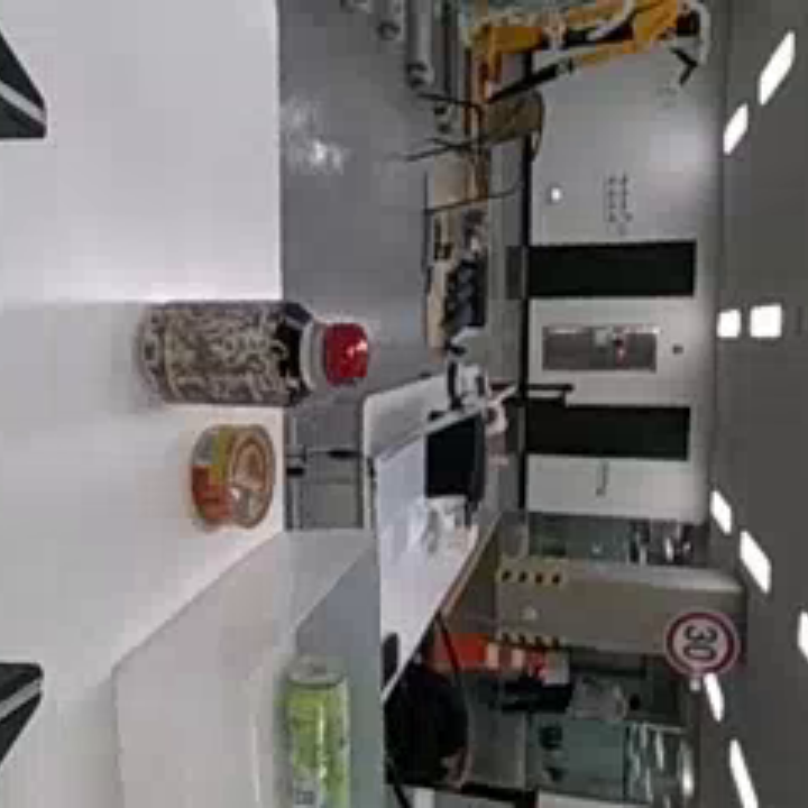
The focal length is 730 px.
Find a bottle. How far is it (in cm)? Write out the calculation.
Position in the image: (227, 351)
Edge pixels: (139, 353), (368, 353)
Apparent size = 368 - 139 = 229 px
True size ≈ 13.8 cm
Distance = focal length × true size / apparent size = 730 × 13.8 / 229 = 44.0 cm
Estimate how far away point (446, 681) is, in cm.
187.1
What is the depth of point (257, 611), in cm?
47.6
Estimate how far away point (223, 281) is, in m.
0.543
